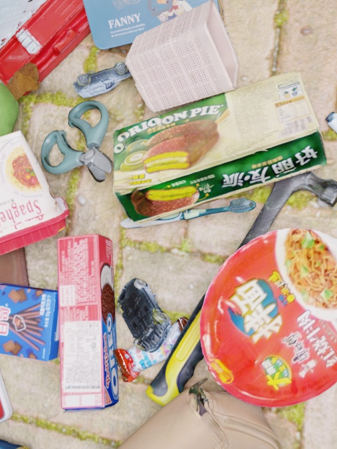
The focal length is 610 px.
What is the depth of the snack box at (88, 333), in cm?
74.4
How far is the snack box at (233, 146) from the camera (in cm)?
71.5
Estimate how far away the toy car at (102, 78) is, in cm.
80.7
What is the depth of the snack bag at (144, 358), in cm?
73.1
